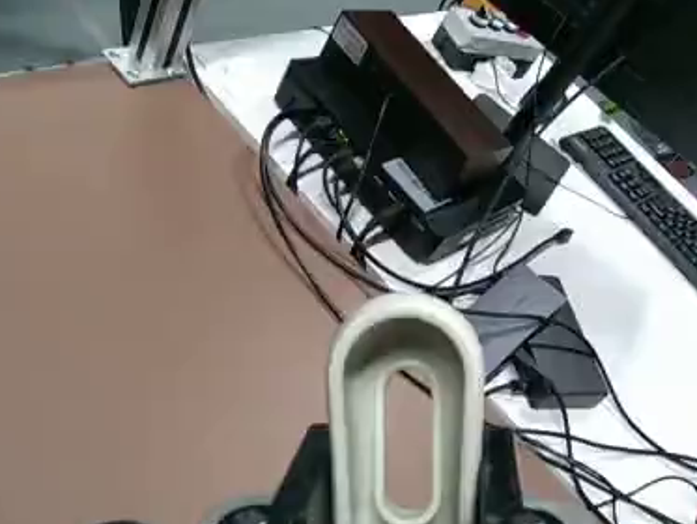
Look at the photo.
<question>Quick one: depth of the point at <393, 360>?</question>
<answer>154 mm.</answer>
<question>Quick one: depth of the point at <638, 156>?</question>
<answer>1159 mm.</answer>
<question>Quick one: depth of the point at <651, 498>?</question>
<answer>690 mm.</answer>
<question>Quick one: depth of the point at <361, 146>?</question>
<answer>772 mm.</answer>
